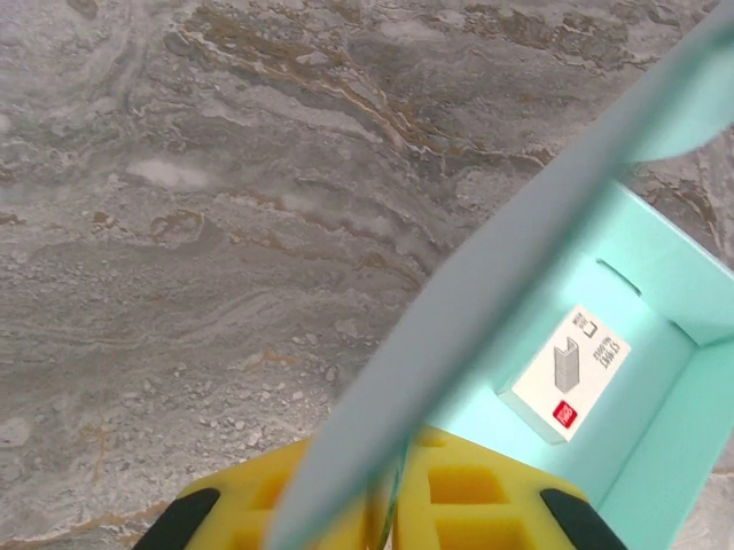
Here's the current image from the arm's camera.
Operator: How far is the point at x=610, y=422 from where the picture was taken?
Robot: 8 in
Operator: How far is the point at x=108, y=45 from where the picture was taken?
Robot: 8 in
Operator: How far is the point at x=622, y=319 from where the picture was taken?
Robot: 9 in
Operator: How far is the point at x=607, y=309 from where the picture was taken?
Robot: 9 in
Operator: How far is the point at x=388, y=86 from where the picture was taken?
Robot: 9 in
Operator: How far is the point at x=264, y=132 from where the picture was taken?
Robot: 8 in
